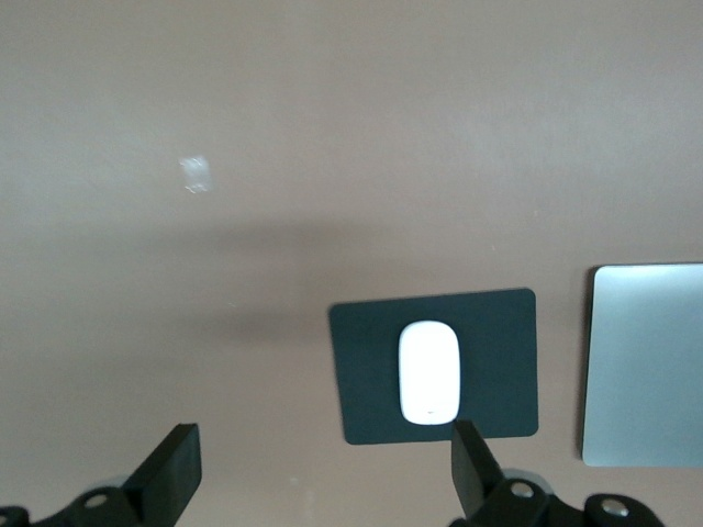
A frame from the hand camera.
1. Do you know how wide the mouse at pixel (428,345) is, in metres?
Approximately 0.060 m.
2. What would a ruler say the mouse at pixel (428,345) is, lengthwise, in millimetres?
That's around 111 mm.
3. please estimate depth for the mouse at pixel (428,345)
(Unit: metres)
I'd estimate 0.422 m.
